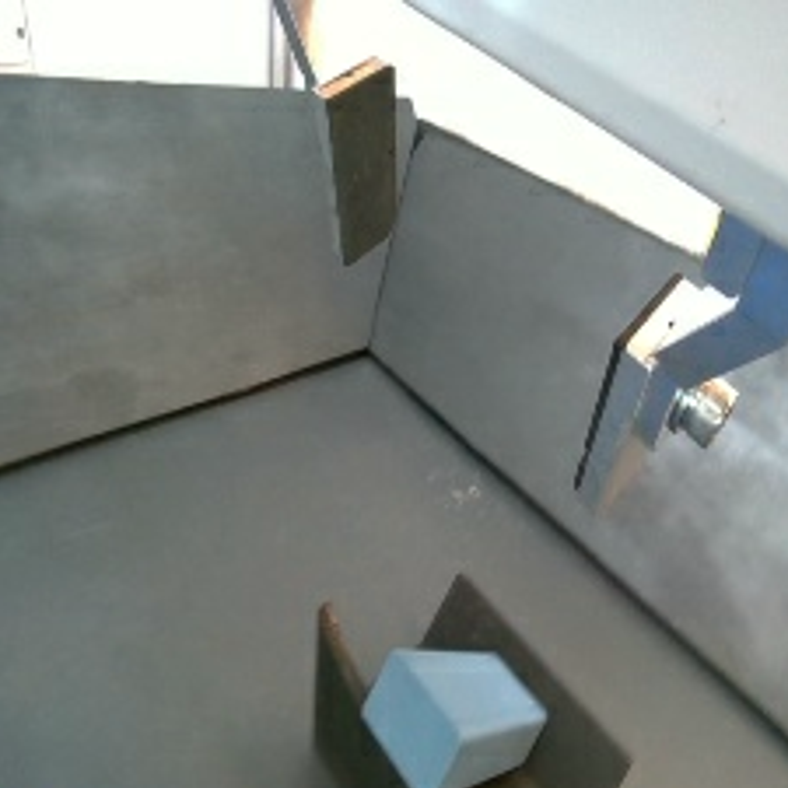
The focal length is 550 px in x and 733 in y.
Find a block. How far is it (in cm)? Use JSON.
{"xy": [450, 723], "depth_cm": 20.6}
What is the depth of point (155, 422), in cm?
43.7
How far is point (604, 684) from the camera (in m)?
0.34
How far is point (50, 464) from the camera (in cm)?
38.6
